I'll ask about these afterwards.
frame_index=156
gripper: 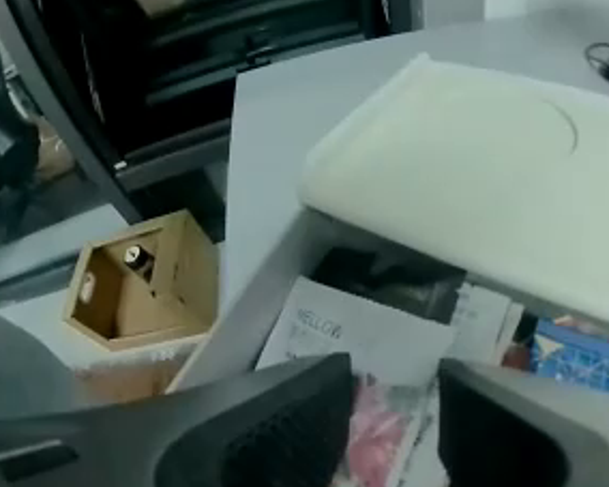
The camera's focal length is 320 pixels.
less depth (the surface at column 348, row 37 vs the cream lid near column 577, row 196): the cream lid near column 577, row 196
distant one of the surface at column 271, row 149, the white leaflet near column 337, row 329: the surface at column 271, row 149
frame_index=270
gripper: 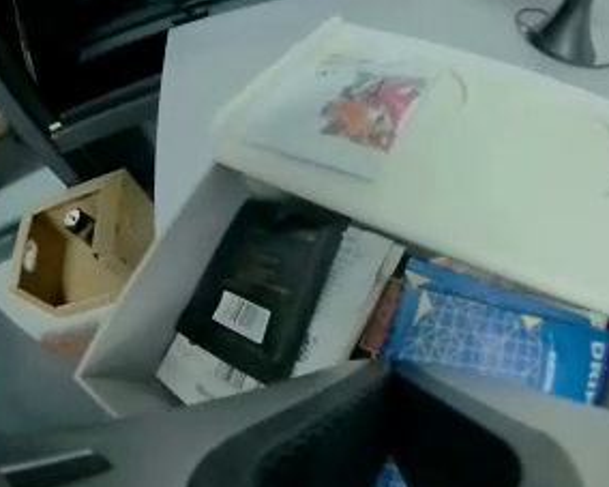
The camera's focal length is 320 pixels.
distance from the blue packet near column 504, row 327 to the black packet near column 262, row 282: 0.116 metres
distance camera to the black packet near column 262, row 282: 0.164 metres
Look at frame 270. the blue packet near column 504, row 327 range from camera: 0.123 metres
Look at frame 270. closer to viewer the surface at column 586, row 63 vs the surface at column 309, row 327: the surface at column 309, row 327
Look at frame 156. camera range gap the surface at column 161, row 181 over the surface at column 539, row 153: 0.840 metres
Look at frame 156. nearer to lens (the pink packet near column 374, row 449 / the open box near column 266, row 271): the pink packet
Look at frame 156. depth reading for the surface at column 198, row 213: 1.066 metres
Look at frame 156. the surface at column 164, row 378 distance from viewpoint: 0.964 metres
